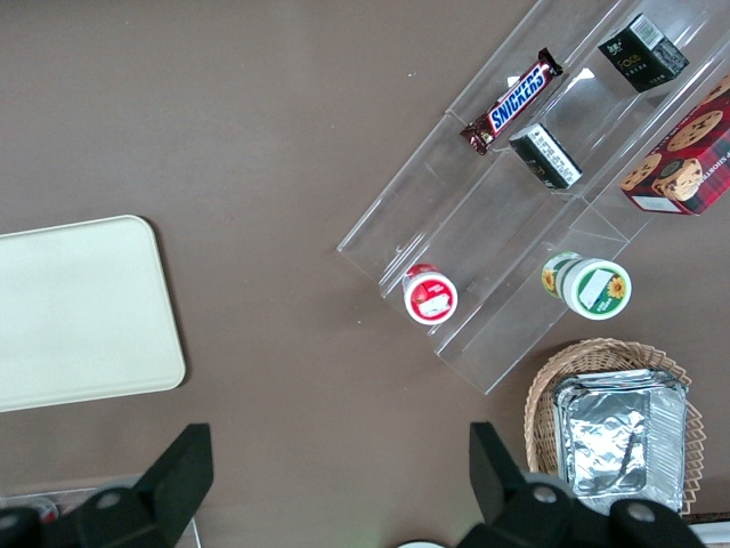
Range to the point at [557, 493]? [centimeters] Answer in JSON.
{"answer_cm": 10.1}
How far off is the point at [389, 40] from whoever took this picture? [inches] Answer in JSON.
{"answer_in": 22.3}
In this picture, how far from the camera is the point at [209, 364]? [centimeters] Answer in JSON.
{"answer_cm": 65.5}
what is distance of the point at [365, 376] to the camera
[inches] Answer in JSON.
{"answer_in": 25.6}
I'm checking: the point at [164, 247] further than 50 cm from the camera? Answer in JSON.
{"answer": true}
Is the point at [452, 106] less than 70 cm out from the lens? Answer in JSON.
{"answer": true}
